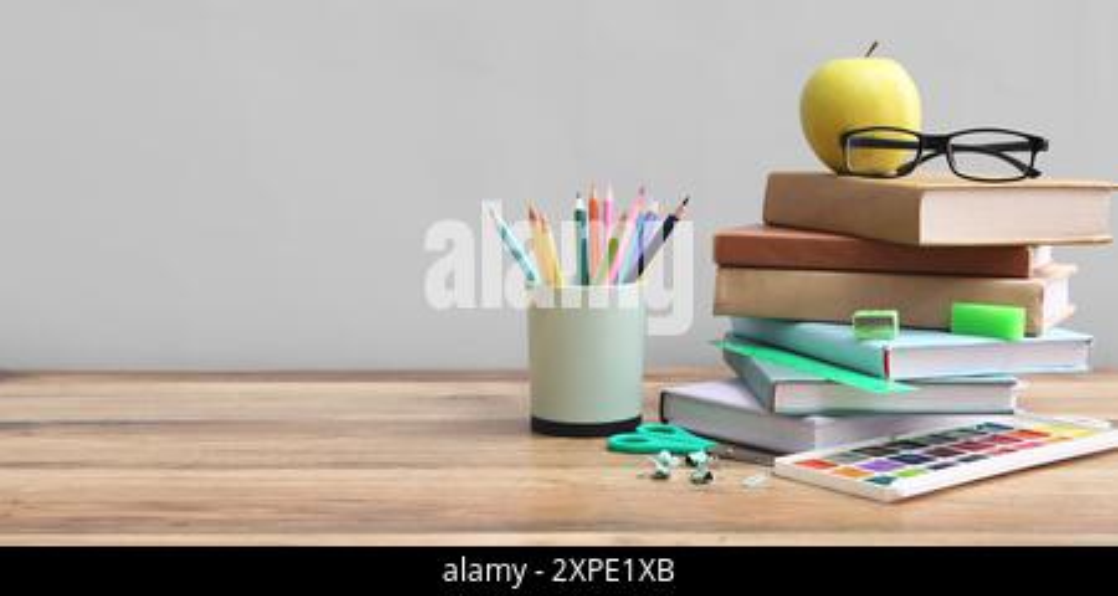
does the pencil holder cup seen at column 587, row 358 sit further than 1.8 feet away from the lens
yes
is the eyeglasses seen at column 955, row 147 further away than 2 feet from cam
yes
Work out how far the blue book seen at column 922, row 348 is from the camera's viewpoint. Answer in feet.
It's about 4.1 feet away.
What's the distance from my viewpoint to the green apple seen at column 855, row 103 (feet)?
Maybe 4.6 feet.
Of the two, the spot at column 254, row 316 and the white book seen at column 781, row 430, which is closest to the camera?
Closer: the white book seen at column 781, row 430
